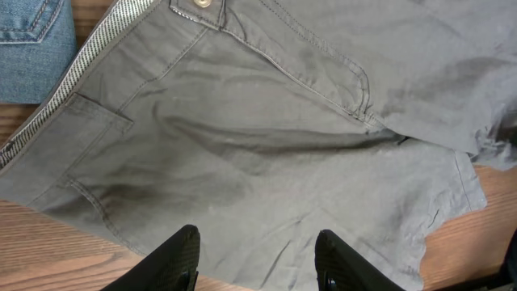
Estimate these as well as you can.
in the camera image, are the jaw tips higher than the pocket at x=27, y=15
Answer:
No.
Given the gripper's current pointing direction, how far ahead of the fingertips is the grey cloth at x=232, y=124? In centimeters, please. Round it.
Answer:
Something like 16 centimeters.
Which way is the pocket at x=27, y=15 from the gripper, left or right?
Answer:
That's left.
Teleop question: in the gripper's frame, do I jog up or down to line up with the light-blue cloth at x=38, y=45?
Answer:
The gripper should go up.
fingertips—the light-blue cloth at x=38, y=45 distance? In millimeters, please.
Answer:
182 millimeters, roughly.
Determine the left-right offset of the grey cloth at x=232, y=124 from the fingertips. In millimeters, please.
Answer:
About 25 millimeters to the left.
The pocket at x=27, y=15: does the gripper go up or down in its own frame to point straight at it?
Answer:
Move the gripper up.
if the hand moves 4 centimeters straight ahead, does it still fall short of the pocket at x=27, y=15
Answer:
Yes.
